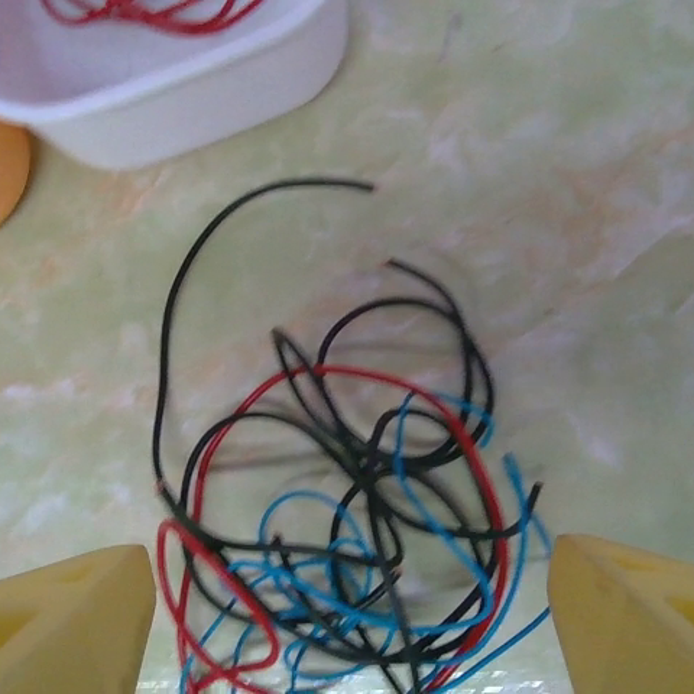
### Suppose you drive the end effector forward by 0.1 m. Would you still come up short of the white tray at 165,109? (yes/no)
Yes.

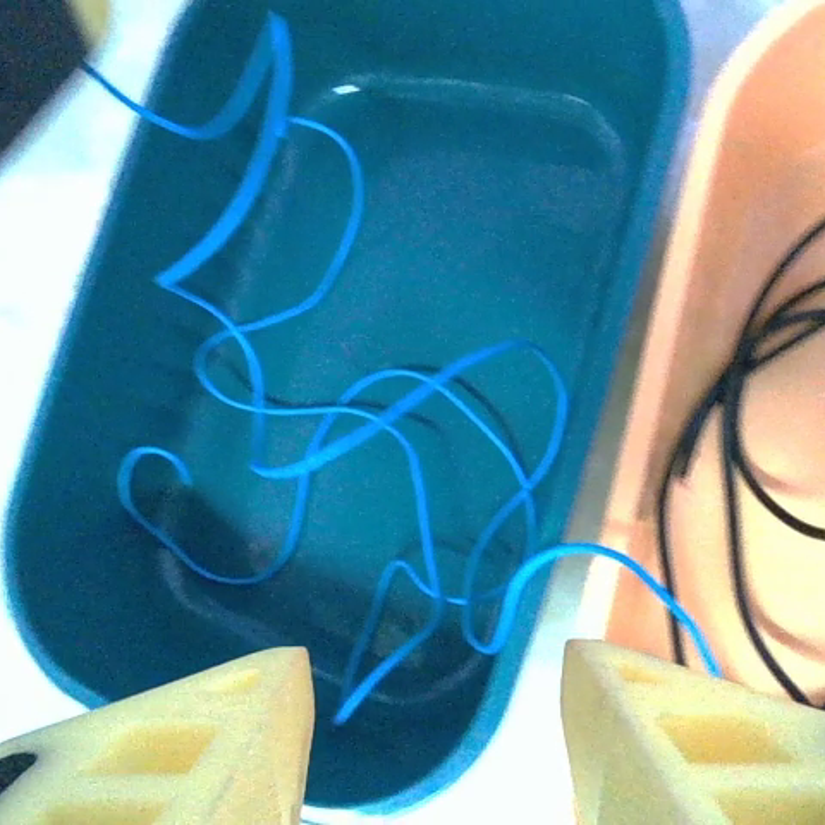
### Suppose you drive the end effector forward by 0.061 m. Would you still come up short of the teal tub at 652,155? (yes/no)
Yes.

